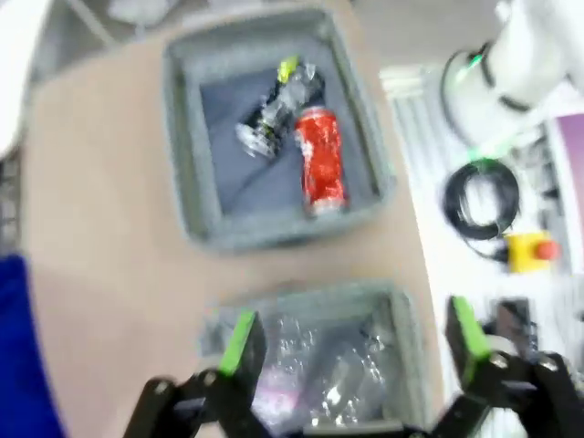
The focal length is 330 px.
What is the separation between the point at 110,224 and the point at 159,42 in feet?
0.998

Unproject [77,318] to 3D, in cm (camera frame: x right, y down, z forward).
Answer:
(-31.8, 14.0, 40.3)

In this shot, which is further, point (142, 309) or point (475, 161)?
point (475, 161)

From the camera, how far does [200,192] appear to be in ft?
1.313

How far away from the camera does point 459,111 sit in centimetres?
50.8

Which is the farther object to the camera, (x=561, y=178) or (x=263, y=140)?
(x=561, y=178)

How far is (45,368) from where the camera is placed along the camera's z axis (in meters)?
0.402

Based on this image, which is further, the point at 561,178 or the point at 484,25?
the point at 484,25

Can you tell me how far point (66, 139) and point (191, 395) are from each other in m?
0.528

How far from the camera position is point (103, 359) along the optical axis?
39.3 centimetres

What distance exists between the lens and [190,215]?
0.356 m

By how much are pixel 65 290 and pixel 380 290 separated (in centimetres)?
44.1

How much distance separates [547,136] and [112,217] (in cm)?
76.4

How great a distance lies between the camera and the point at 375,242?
398 millimetres

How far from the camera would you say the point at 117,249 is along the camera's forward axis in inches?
16.24

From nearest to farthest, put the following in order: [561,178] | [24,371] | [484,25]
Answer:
1. [24,371]
2. [561,178]
3. [484,25]

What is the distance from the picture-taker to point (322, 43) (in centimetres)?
40.9

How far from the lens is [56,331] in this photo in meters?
0.402

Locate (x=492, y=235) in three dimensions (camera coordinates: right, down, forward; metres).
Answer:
(0.353, 0.021, 0.509)

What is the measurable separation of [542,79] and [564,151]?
0.868 feet

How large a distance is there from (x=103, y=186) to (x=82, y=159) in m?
0.069

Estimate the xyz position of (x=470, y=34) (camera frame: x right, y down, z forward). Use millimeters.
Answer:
(430, -458, 622)

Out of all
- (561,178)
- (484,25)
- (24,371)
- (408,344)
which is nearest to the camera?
(408,344)
